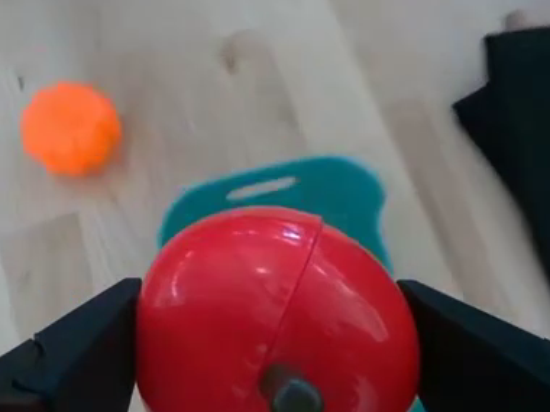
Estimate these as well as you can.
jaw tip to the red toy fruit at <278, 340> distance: 3.0 centimeters
